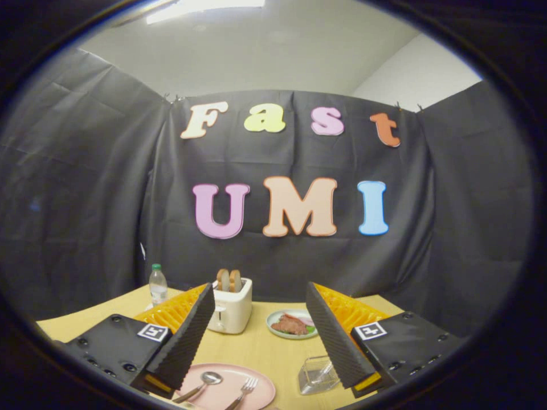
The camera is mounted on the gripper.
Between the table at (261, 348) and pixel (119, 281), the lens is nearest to the table at (261, 348).
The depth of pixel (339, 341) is 0.06m.
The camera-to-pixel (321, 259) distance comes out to 0.81m.
